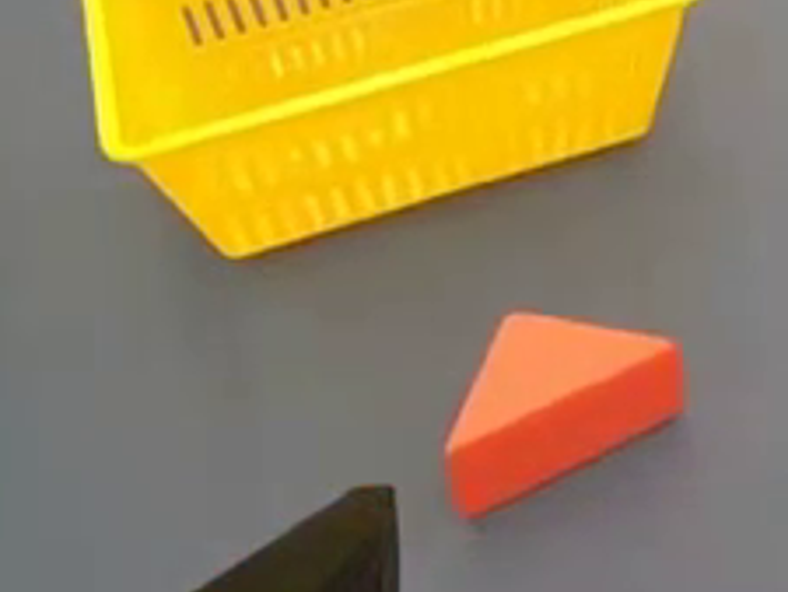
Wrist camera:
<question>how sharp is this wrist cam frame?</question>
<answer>Soft and a bit blurry</answer>
<question>Check whether the width of the salmon triangle @ [562, 404] is under 27mm. Answer yes or no.</question>
<answer>No</answer>
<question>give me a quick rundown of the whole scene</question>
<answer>A yellow slotted basket sits at the top of the view on a plain grey surface. Below it to the right is an orange-red triangular block. A dark pointed shape, likely a gripper finger, pokes in from the bottom edge.</answer>
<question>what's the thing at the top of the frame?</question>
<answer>It's a yellow plastic basket with slotted sides.</answer>
<question>For the log: distance between the yellow tray @ [386, 15] and the salmon triangle @ [562, 404]? Answer in mm. A rough figure will do. Number only.</question>
<answer>172</answer>
<question>So how far away from us is the salmon triangle @ [562, 404] in this picture? Answer in mm. A rough figure will do. Number only.</question>
<answer>246</answer>
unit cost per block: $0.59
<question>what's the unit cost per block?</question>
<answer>The unit cost per block is $0.59.</answer>
